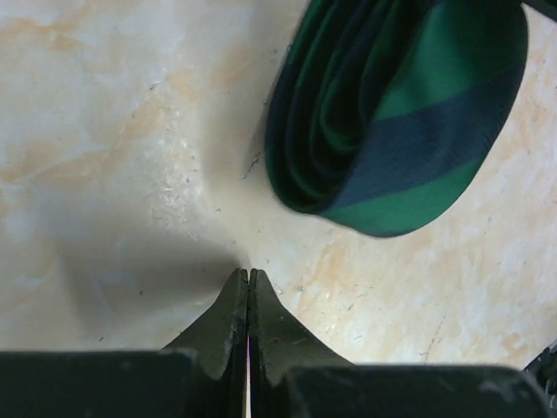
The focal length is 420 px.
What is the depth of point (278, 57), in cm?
14.1
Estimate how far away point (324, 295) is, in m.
0.182
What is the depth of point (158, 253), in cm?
13.3
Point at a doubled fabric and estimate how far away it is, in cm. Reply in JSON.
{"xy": [399, 80], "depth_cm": 12.6}
